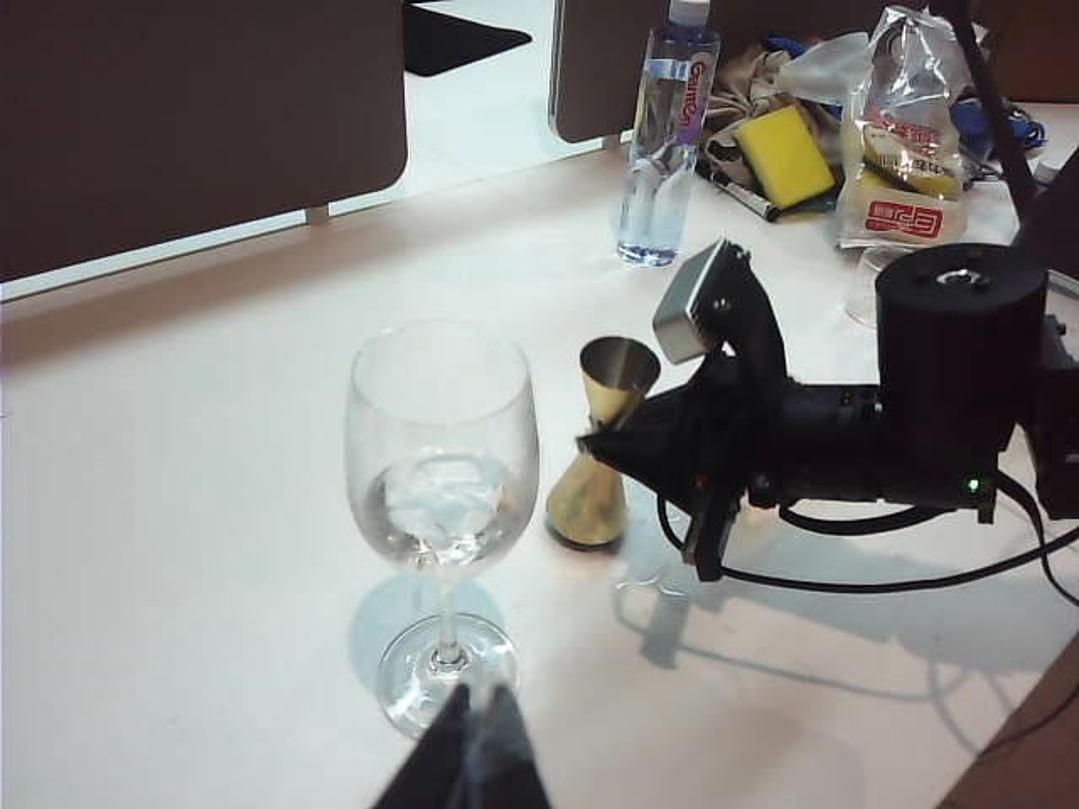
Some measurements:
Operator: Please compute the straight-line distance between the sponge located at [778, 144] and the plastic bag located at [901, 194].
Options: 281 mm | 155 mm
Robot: 155 mm
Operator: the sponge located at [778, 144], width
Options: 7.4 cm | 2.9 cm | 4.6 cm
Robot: 7.4 cm
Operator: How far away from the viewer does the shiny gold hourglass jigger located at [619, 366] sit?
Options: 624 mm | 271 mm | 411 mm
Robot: 411 mm
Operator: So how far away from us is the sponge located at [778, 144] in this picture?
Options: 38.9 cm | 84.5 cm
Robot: 84.5 cm
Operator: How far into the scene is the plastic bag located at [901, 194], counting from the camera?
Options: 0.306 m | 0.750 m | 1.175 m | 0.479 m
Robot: 0.750 m
